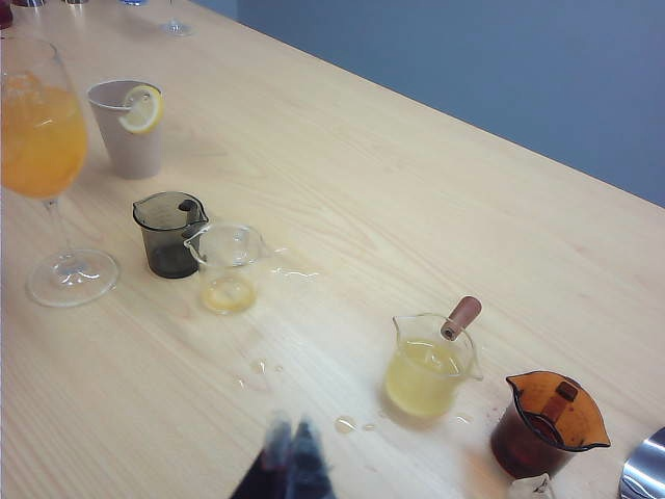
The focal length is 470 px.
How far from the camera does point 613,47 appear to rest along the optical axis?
718 millimetres

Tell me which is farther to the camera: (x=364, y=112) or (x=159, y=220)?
(x=364, y=112)

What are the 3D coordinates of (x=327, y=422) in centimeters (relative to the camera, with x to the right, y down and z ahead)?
(-0.8, 13.1, 35.5)

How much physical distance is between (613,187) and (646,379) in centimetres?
34.8

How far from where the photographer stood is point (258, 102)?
0.75 m

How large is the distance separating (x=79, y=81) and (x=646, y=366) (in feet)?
2.71

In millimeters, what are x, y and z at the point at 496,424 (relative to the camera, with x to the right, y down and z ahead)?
(123, 138, 371)

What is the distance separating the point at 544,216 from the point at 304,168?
1.028ft

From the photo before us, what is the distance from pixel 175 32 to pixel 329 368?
2.693 feet

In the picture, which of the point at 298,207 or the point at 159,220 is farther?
the point at 298,207

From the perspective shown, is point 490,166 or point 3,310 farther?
point 490,166

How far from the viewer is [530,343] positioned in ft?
1.44

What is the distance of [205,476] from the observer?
31.5 cm

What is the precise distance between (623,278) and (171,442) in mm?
488

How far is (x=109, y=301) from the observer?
16.34 inches

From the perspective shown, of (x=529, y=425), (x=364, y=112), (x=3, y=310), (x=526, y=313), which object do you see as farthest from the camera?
(x=364, y=112)

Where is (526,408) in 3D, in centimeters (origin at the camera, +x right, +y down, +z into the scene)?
(13.8, 11.7, 34.8)

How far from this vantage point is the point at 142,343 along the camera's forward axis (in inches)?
15.22

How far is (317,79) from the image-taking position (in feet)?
2.79

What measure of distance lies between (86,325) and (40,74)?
0.644ft

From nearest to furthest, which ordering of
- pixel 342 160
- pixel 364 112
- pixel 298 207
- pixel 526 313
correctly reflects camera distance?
pixel 526 313 → pixel 298 207 → pixel 342 160 → pixel 364 112

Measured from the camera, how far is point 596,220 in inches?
24.02

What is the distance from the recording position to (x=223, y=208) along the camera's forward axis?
535mm
